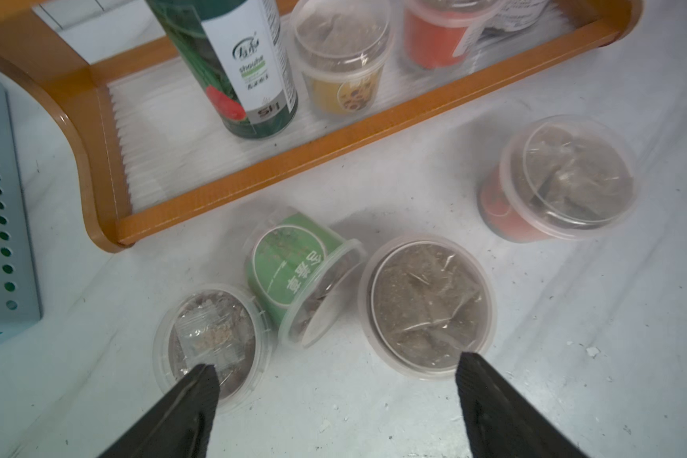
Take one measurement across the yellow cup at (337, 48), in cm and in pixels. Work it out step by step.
Physical size ≈ 6.6 cm
Endpoints: (295, 52), (391, 45)
Size in pixels = √((391 − 295)² + (52 − 45)²) = 96 px
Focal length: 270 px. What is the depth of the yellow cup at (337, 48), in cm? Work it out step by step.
Depth = focal length × physical size ÷ size in pixels = 270 × 6.6 ÷ 96 = 18.6 cm
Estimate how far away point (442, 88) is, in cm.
23.1
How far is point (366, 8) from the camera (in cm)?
18.6
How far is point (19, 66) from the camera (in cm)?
19.3
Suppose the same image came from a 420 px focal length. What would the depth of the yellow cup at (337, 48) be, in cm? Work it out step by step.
Depth = focal length × physical size ÷ size in pixels = 420 × 6.6 ÷ 96 = 28.9 cm
